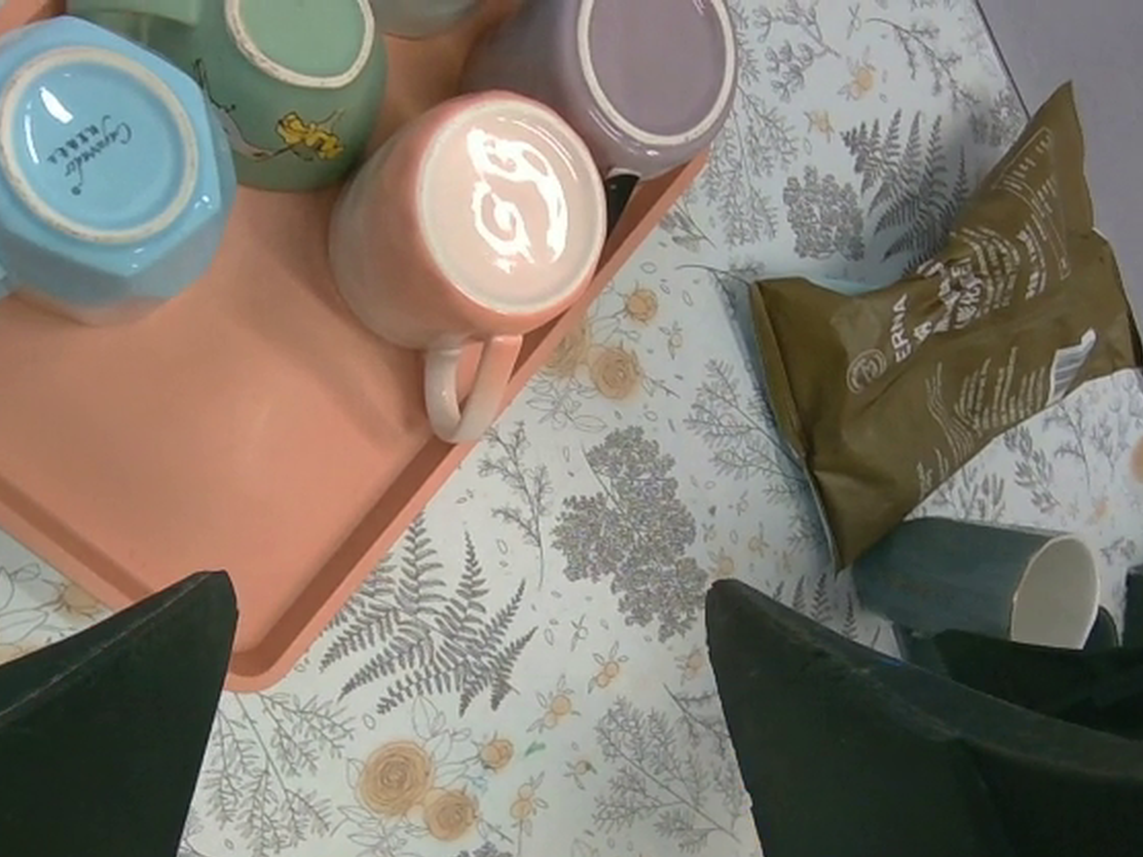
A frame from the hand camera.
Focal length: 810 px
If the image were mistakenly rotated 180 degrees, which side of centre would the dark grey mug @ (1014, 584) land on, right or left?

left

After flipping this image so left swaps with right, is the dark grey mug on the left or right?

left

